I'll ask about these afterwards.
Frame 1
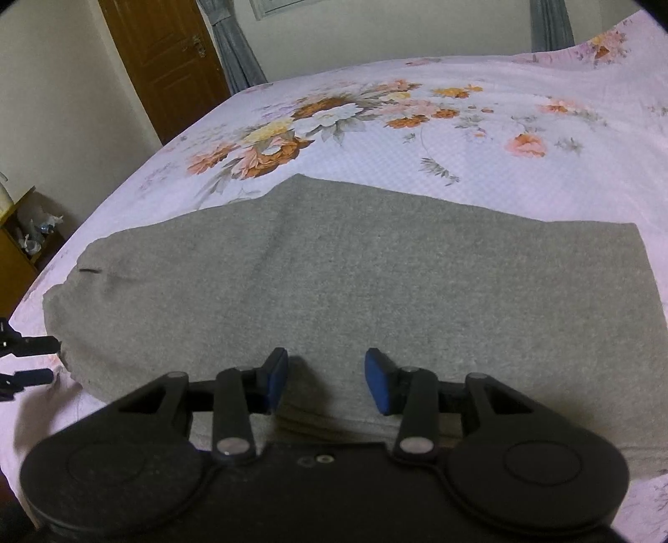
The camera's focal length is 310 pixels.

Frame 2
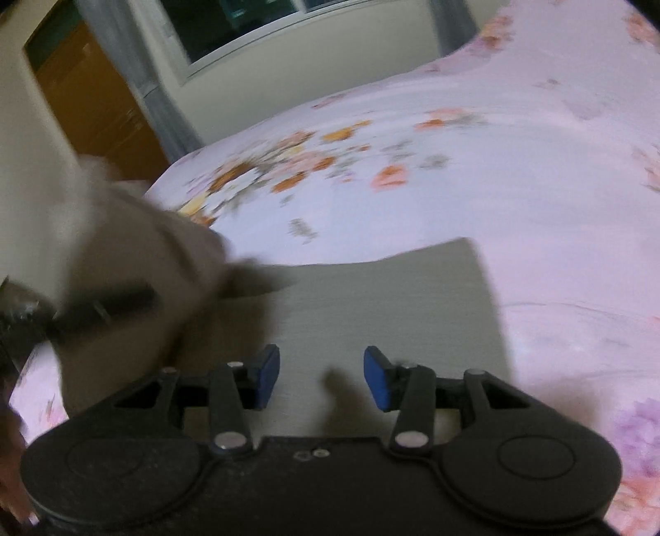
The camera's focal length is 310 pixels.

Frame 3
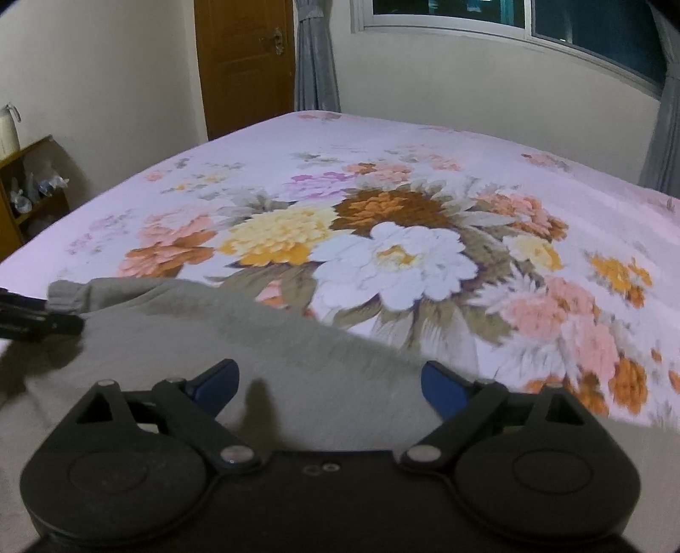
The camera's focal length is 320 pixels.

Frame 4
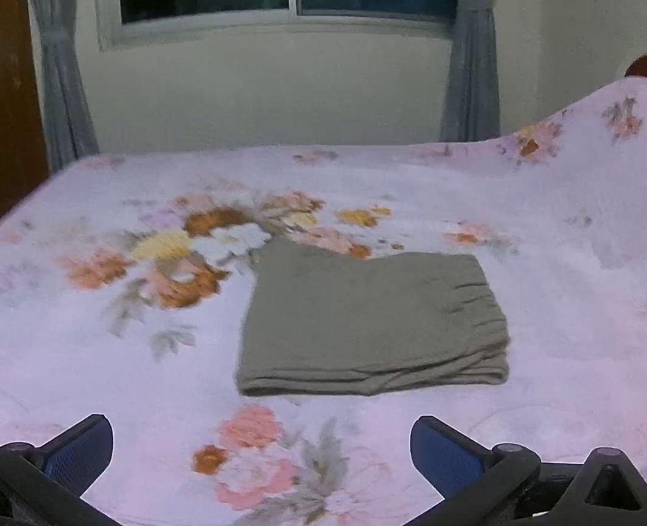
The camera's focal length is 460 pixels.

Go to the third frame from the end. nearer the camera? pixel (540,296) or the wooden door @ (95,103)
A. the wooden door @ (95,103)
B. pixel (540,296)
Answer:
B
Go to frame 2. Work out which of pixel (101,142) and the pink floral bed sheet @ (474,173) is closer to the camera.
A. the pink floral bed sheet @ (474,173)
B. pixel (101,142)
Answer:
A
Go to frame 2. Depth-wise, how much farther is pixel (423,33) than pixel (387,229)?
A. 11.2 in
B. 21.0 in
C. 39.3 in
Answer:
C
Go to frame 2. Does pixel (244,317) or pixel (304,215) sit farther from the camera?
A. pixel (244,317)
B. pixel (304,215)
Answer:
B
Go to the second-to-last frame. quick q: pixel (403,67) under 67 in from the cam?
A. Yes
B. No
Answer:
A
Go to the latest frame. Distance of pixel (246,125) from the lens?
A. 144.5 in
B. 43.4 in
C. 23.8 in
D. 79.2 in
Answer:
D
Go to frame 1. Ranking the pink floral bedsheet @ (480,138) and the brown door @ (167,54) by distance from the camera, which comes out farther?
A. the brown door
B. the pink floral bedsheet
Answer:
A
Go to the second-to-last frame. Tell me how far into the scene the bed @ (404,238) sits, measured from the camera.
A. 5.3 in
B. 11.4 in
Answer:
B
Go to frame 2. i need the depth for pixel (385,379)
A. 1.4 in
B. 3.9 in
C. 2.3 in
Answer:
B
